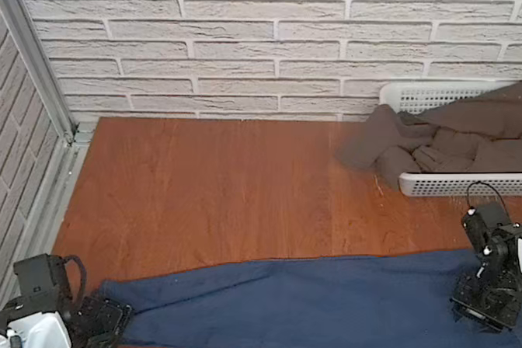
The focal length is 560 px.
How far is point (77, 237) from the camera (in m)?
1.061
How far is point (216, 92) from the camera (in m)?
1.207
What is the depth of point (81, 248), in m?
1.041
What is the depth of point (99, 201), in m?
1.111
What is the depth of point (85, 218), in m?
1.085
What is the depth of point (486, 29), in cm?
110.6
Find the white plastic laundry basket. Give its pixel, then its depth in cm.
(408, 98), 120.3 cm
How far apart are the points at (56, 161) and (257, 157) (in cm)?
44.3
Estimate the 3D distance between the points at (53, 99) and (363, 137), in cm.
65.0
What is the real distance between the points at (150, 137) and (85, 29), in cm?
25.6
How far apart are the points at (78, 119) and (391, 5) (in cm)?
73.1
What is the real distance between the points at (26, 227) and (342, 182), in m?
0.635
